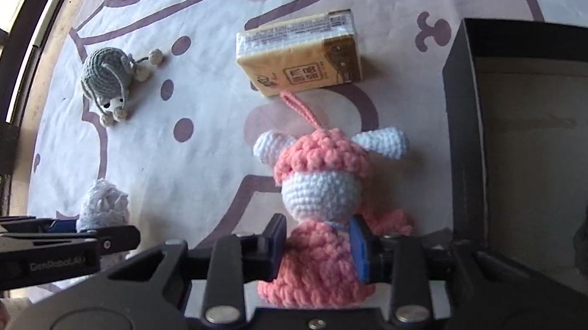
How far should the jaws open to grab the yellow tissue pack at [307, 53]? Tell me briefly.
I'd put it at 7.2 centimeters.

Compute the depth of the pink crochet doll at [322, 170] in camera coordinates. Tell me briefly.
14.1 centimeters from the camera.

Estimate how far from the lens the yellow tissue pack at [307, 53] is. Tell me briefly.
Approximately 18.7 centimeters.

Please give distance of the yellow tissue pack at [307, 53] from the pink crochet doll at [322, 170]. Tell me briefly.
I get 8.0 centimeters.

